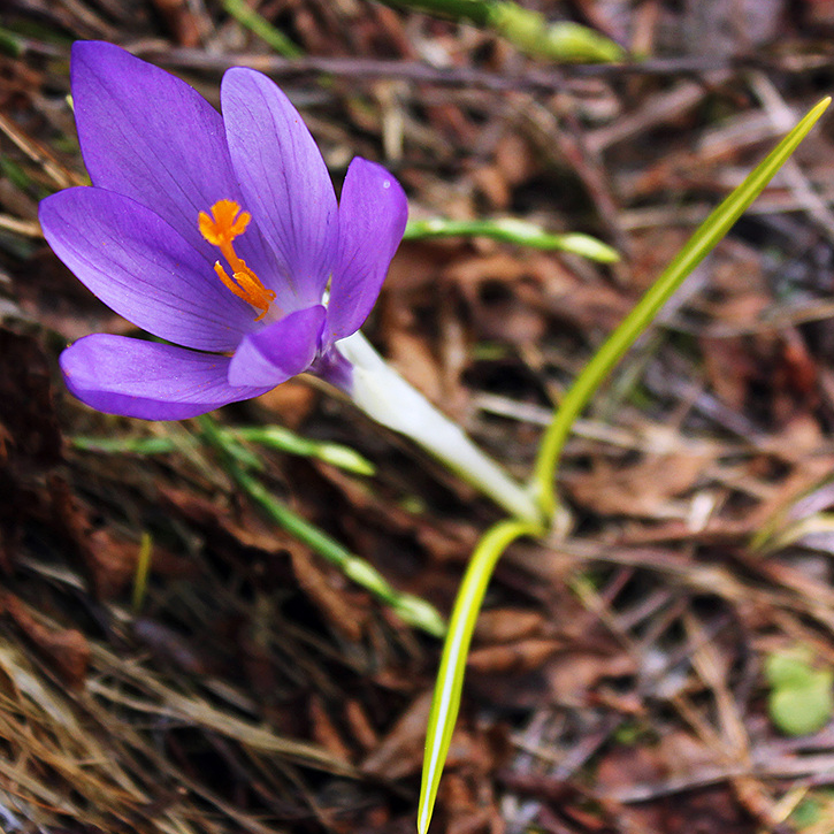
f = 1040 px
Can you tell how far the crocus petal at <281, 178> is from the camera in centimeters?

12.2 cm

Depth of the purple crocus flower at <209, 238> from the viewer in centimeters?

11.8 cm

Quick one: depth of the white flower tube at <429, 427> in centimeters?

14.5 cm

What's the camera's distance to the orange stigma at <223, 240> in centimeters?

11.8 cm

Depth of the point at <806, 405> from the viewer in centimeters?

19.6 cm

